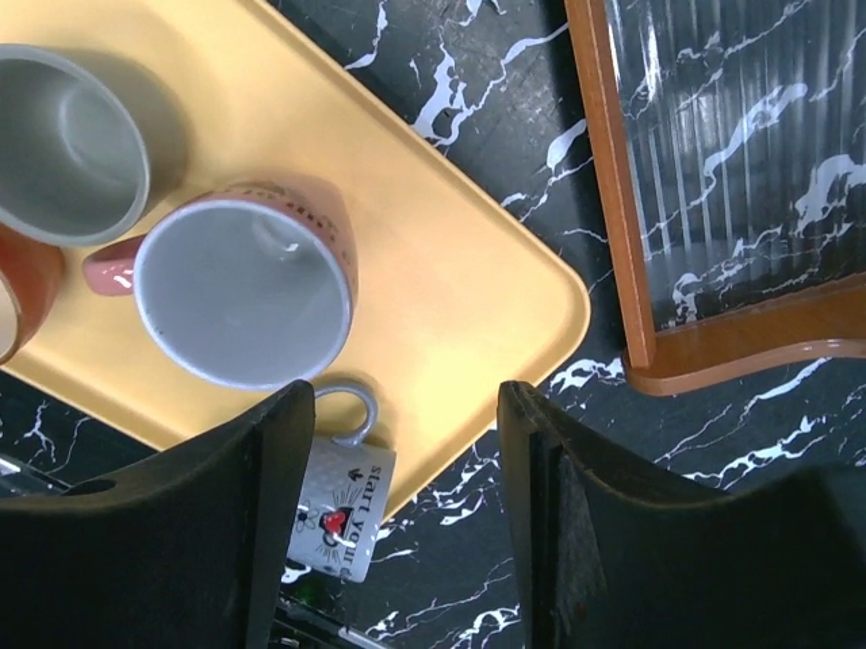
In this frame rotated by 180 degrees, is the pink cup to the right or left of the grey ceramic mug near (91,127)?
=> Left.
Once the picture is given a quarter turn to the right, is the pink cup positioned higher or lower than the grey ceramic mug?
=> Lower.
